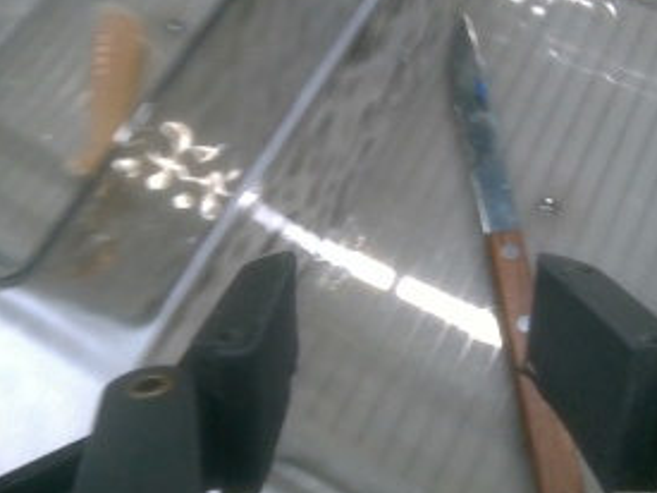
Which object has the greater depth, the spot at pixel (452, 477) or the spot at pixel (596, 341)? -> the spot at pixel (452, 477)
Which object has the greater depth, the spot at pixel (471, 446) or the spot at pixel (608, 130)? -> the spot at pixel (608, 130)
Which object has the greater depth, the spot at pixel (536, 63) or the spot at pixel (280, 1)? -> the spot at pixel (536, 63)
